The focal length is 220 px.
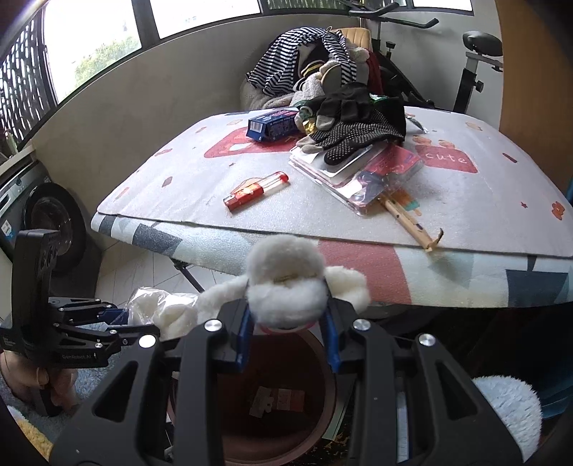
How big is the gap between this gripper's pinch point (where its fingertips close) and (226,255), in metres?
0.10

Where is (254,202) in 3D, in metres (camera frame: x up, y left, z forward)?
(0.032, 0.037, 0.252)

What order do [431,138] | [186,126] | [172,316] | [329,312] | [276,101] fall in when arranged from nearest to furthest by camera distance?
1. [329,312]
2. [172,316]
3. [431,138]
4. [276,101]
5. [186,126]

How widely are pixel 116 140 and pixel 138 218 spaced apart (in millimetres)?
1012

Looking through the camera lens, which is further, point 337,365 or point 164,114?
point 164,114

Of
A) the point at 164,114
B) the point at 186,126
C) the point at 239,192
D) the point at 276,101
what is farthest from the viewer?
the point at 186,126

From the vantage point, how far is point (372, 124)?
0.26 meters

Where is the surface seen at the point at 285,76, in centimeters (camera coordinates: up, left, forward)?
(68.0, 0.7, 80.7)

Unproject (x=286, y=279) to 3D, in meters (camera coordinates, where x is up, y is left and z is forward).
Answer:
(-0.025, 0.000, 0.109)

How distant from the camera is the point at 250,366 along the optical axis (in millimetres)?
408

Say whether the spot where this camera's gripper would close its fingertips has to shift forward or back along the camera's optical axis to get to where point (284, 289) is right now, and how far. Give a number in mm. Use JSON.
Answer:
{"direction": "back", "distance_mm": 25}

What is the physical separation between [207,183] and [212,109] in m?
0.98

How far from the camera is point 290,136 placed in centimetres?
39.1

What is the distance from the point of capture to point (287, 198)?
0.805 feet

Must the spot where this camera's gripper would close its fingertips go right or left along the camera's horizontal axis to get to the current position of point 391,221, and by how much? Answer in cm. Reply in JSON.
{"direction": "right", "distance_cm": 9.6}

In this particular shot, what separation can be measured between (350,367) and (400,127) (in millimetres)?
335

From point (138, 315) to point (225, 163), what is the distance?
27.3cm

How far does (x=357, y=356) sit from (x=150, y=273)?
43.31 inches

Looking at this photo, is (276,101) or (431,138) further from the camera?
(276,101)

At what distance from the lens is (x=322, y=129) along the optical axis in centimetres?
27.9

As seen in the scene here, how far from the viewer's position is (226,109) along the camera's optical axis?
3.528 feet

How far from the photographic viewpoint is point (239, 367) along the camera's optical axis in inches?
2.47

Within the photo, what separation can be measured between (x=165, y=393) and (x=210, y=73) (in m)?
1.30

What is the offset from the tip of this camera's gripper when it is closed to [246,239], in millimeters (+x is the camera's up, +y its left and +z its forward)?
(27, 41, 84)

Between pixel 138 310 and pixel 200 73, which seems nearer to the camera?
pixel 138 310

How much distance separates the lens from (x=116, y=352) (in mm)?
122

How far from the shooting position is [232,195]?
0.25 meters
